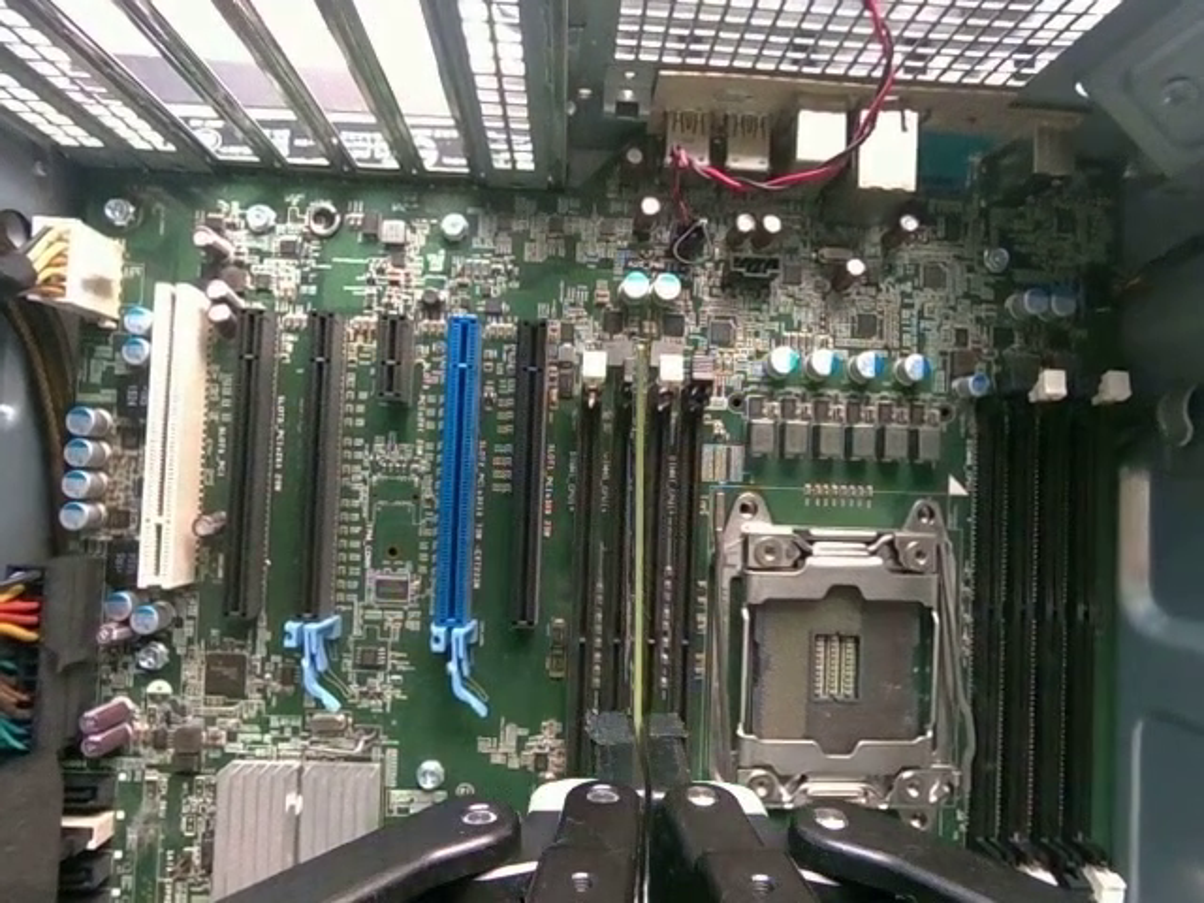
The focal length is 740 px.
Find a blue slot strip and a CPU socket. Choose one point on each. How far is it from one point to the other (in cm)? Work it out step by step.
Blue slot strip: at (454, 471), depth ≈ 21.8 cm
CPU socket: at (832, 649), depth ≈ 22.7 cm
Difference in the image plane ≈ 12.7 cm
Depth difference = 22.7 − 21.8 = 0.9 cm
Straight-line distance = √(difference in the image plane² + depth difference²) = √(12.7² + 0.9²) = 12.7 cm
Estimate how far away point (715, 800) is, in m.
0.099
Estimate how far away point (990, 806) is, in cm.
22.6
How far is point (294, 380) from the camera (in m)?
0.224
